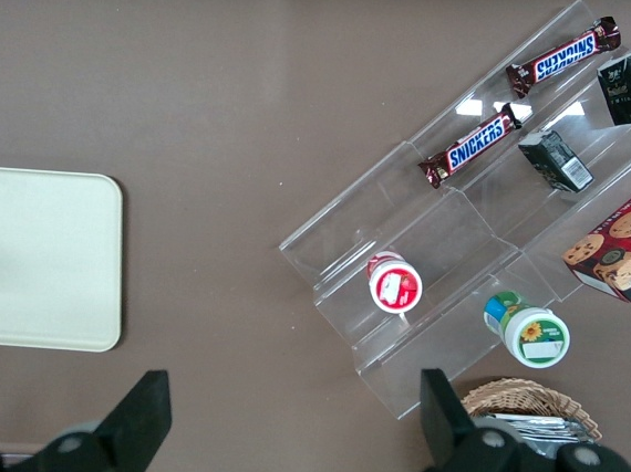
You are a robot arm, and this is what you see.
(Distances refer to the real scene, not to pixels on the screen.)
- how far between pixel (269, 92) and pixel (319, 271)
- 253 millimetres
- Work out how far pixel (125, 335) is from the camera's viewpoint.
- 651 millimetres
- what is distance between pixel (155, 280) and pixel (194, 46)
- 326 millimetres
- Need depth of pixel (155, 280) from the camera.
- 634 millimetres
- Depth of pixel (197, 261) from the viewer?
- 626 millimetres
